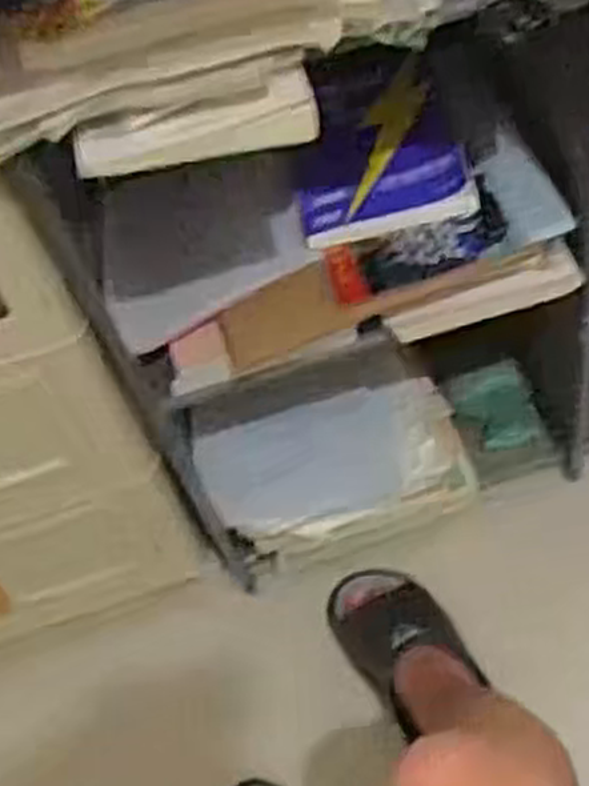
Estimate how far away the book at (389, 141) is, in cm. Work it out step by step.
Edge pixels: (297, 197), (468, 156)
Actual size ≈ 15.4 cm
Size in the image = √((468 − 297)² + (197 − 156)²) = 176 px
Focal length ≈ 1060 px
Depth = focal length × actual size ÷ size in the image = 1060 × 15.4 ÷ 176 = 92.8 cm
